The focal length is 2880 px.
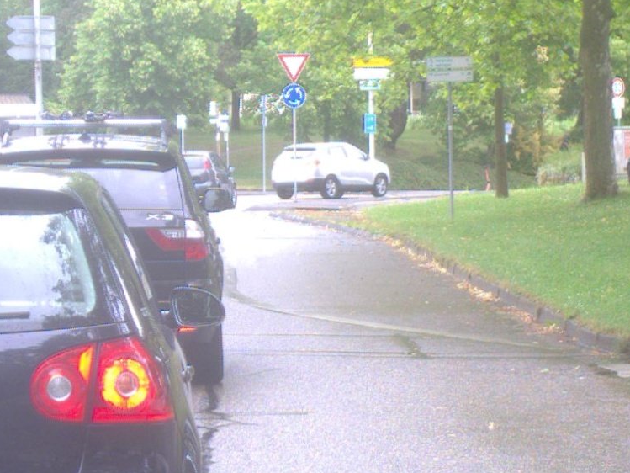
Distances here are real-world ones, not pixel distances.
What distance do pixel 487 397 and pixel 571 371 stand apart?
2282mm

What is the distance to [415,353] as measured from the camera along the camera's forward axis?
22127 millimetres

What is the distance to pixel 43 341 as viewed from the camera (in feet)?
23.5

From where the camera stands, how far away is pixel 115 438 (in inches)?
283

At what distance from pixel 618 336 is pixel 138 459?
16236 millimetres

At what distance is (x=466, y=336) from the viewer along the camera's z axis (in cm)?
2430

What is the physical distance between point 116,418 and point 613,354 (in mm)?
15464

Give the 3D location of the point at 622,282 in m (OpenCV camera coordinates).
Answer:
(2.98, 0.44, 28.24)

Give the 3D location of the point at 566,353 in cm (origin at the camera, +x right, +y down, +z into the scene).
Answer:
(192, 89, 2217)

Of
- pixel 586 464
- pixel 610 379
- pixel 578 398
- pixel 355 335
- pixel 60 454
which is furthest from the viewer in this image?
pixel 355 335

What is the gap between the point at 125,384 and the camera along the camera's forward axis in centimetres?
723

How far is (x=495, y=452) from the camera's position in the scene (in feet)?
48.0

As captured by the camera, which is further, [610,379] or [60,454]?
[610,379]

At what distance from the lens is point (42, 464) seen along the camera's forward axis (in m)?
7.17

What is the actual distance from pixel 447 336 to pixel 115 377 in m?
17.1

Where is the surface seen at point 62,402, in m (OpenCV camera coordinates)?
(-0.63, 0.42, 7.23)

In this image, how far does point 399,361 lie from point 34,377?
14.1m

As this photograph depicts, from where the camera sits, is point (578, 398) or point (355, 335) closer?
point (578, 398)

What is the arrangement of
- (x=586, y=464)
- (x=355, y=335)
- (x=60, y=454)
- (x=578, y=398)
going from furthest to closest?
(x=355, y=335)
(x=578, y=398)
(x=586, y=464)
(x=60, y=454)

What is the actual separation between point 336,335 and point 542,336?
1.78m

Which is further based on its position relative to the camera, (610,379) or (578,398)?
(610,379)

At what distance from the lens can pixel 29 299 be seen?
25.3 feet

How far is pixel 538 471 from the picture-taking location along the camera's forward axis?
1390 cm
